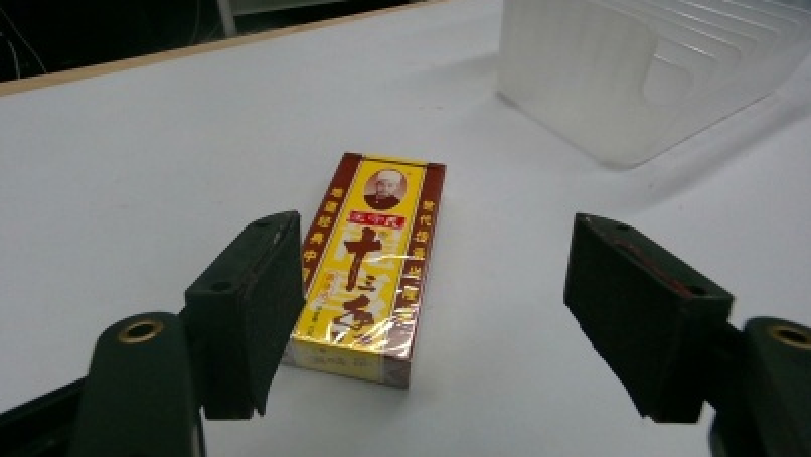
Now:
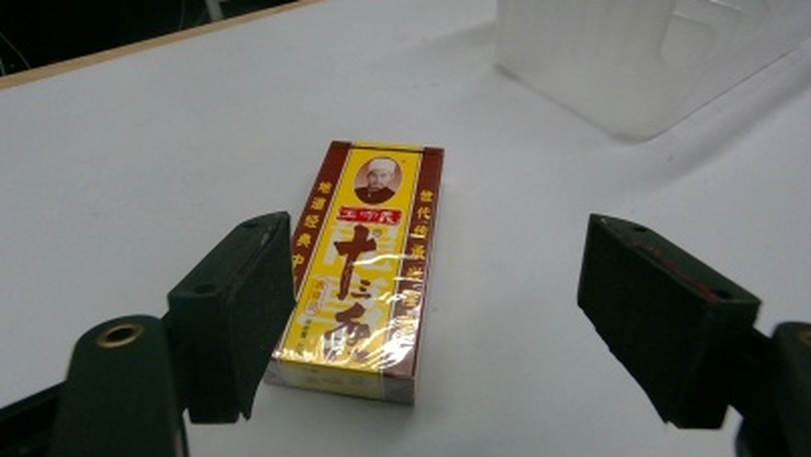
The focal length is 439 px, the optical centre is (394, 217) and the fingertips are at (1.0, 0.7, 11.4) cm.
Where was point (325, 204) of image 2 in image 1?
[336, 207]
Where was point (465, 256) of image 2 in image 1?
[461, 262]
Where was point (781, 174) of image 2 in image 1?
[750, 205]
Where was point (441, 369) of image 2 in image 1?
[434, 359]
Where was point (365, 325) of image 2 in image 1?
[369, 313]
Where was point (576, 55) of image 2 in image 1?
[569, 88]
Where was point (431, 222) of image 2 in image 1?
[431, 229]
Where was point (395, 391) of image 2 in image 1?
[393, 372]
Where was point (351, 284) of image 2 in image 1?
[358, 278]
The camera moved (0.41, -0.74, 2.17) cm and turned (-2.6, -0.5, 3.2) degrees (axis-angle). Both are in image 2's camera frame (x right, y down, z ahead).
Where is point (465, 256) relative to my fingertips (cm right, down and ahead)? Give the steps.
Same point in image 1: (461, 262)
Lens distortion: small
Without the rotation = (461, 262) rotated by (2.6, 0.5, -3.2) degrees = (467, 238)
Disparity in y = 238 − 256 = -18 px
Pixels from centre = 238 − 217 = 21 px
Depth = (focal length × move down − pixels from centre × move ahead) ÷ disparity = (439 × (-0.74) − 21 × 2.17) ÷ (-18) = (-324.86 − 45.57) ÷ (-18) = -370.43 ÷ (-18) = 20.6 cm
Right of the camera = (x − centre x) × depth ÷ focal length = (465 − 394) × 20.6 ÷ 439 = 3.3 cm
Down from the camera = (y − centre y) × depth ÷ focal length = (256 − 217) × 20.6 ÷ 439 = 1.8 cm
From the fingertips = (right, down, depth) − fingertips = (3.3, 1.8, 20.6) − (1.0, 0.7, 11.4) = (2.3, 1.1, 9.2) cm
Would the fingertips close on that exact spot? no
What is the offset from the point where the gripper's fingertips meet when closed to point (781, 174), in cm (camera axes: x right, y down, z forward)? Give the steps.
Same point in image 1: (750, 205)
Lens distortion: small
Without the rotation = (750, 205) rotated by (2.6, 0.5, -3.2) degrees = (756, 165)
Disparity in x = 756 − 781 = -25 px
Pixels from centre = 756 − 394 = 362 px
Depth = (focal length × move right − pixels from centre × move ahead) ÷ disparity = (439 × 0.41 − 362 × 2.17) ÷ (-25) = (179.99 − 785.54) ÷ (-25) = -605.55 ÷ (-25) = 24.2 cm
Right of the camera ≈ 21.6 cm
Down from the camera ≈ -2.4 cm
From the fingertips = (right, down, depth) − fingertips = (21.6, -2.4, 24.2) − (1.0, 0.7, 11.4) = (20.6, -3.1, 12.8) cm
Would the fingertips close on that exact spot? no
